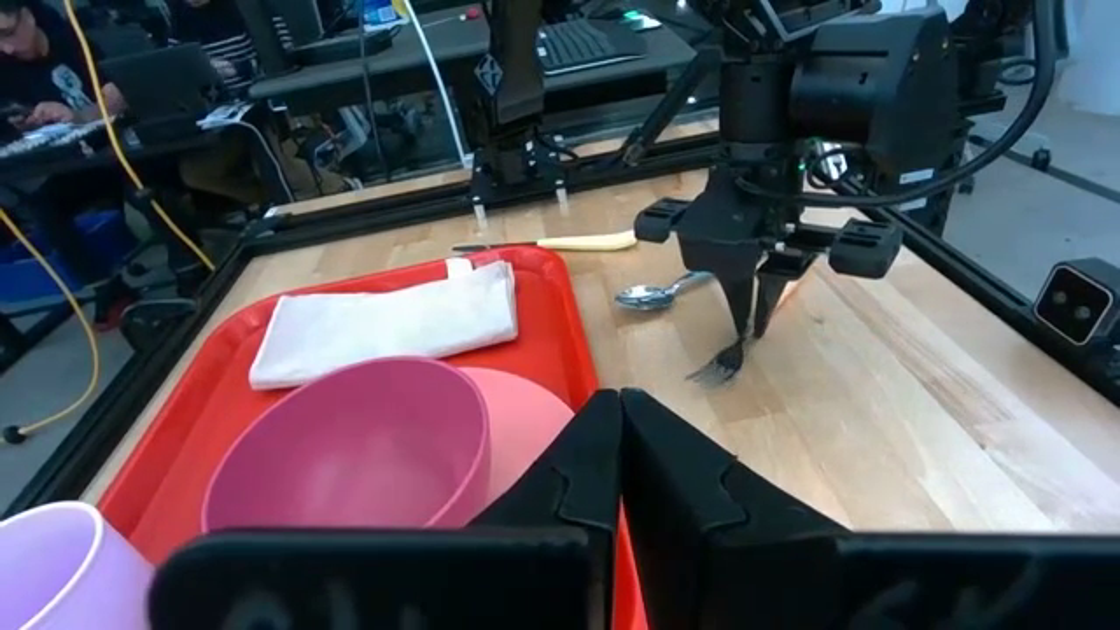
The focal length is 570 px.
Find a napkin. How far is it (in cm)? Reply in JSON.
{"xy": [433, 321], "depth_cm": 51.6}
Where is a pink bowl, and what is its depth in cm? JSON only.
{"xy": [363, 455], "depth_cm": 35.8}
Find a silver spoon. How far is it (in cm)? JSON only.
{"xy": [643, 298], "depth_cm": 49.5}
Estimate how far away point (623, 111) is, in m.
1.013
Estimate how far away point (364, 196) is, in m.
0.832
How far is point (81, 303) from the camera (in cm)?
274.8
